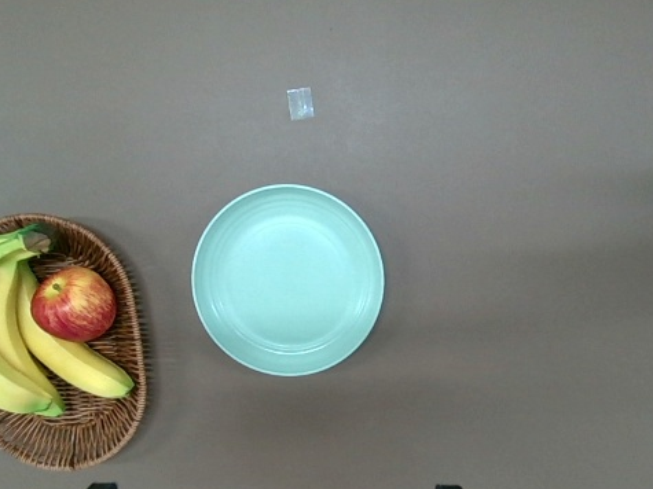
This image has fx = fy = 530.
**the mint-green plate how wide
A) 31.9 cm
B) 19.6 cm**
B

